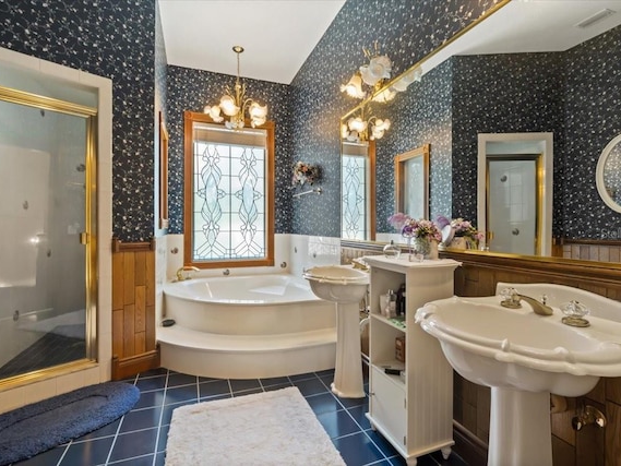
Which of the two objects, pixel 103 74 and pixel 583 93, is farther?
pixel 103 74

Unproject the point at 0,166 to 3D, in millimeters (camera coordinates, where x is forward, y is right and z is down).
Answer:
(2311, -2305, -494)

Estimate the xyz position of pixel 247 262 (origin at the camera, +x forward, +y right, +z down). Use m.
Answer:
(4.41, -0.89, 0.42)

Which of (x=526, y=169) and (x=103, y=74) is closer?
(x=526, y=169)

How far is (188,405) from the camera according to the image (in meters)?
2.11

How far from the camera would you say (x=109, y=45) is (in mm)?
2440

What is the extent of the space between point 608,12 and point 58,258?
3.56 meters

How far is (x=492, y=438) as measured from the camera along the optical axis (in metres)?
1.18

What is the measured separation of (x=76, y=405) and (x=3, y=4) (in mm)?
2637

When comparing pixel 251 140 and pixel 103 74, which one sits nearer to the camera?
pixel 103 74

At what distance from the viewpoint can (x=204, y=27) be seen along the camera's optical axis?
327 cm

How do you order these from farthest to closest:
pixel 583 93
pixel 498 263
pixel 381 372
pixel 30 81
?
1. pixel 30 81
2. pixel 381 372
3. pixel 498 263
4. pixel 583 93

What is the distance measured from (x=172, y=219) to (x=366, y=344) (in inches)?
113

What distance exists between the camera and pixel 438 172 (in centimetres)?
178

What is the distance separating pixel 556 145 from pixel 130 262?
9.28 feet

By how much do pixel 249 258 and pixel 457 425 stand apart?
3301 mm

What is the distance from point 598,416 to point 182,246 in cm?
404

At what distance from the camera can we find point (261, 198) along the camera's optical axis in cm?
454

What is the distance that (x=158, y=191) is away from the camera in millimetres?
3137

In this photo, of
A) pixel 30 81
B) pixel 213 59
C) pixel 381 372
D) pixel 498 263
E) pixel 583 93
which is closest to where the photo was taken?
pixel 583 93

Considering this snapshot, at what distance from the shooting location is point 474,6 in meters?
1.60

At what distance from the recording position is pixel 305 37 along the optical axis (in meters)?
3.50

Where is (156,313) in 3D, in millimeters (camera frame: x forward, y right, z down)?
(2770, -1364, 716)
